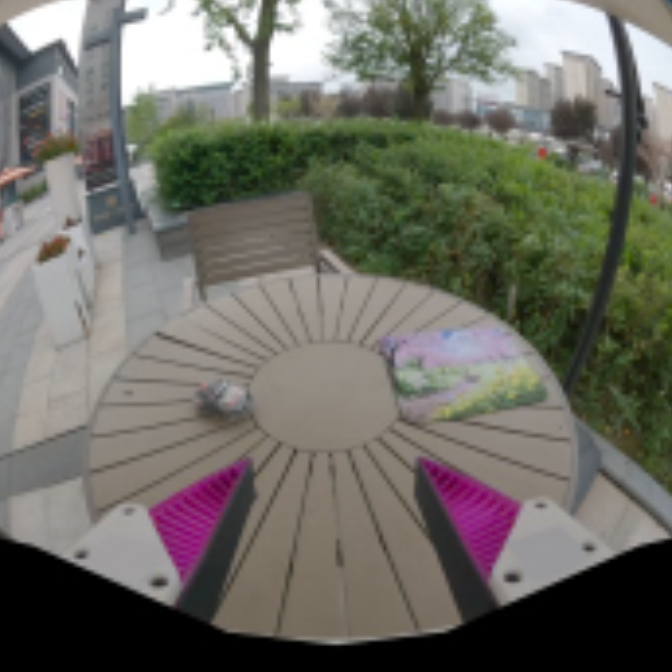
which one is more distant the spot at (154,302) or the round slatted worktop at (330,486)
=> the spot at (154,302)
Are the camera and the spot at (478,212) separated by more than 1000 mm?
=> yes
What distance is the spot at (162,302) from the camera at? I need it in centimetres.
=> 242.4 cm
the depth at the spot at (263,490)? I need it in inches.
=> 15.7 in
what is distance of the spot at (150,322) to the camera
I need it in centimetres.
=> 220.0 cm
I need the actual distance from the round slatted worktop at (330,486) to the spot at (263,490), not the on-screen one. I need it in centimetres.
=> 8.5 cm
